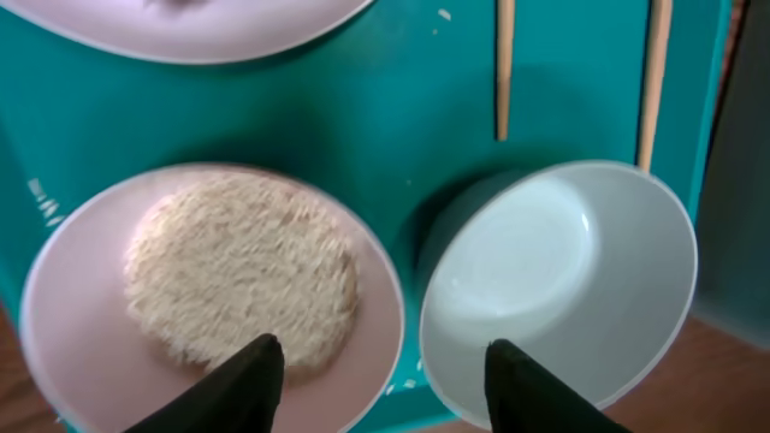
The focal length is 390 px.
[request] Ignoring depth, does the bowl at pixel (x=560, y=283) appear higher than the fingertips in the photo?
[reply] yes
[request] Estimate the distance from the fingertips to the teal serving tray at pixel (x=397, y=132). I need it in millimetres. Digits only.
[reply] 102
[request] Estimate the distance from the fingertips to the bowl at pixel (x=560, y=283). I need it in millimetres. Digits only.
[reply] 143
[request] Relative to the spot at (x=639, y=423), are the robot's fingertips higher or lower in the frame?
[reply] higher
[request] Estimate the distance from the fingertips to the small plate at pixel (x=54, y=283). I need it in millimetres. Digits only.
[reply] 108
